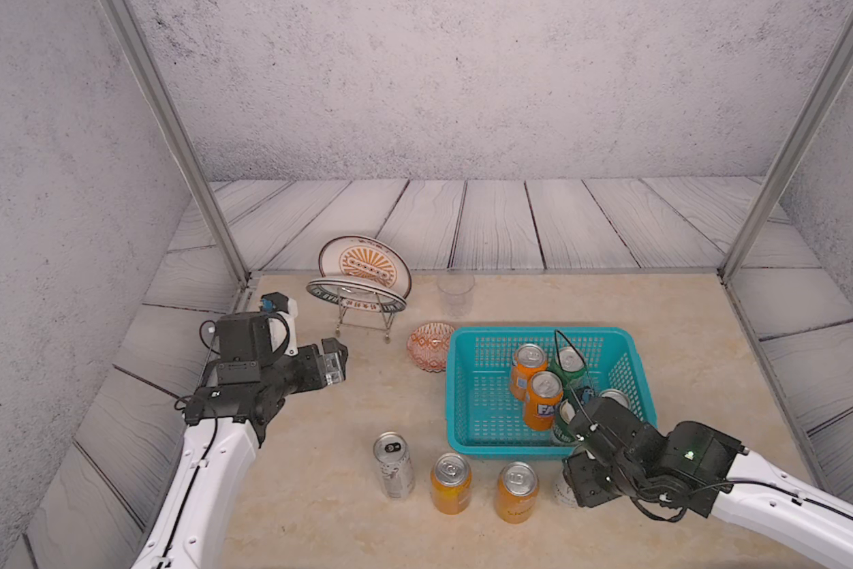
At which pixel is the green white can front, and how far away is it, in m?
(562, 433), 0.866 m
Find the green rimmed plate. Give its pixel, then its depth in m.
(345, 291), 1.026 m
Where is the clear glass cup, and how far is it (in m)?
(456, 299), 1.155 m
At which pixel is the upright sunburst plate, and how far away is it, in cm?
(357, 257), 105.5 cm
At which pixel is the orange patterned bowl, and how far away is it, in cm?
(427, 343), 107.7 cm
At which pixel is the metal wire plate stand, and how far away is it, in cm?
(374, 311), 110.9 cm
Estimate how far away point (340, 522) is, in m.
0.864
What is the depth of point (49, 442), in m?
0.682
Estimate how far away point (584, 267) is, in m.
1.269
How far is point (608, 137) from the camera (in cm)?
100.4
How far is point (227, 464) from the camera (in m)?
0.501
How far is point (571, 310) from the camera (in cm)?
117.0
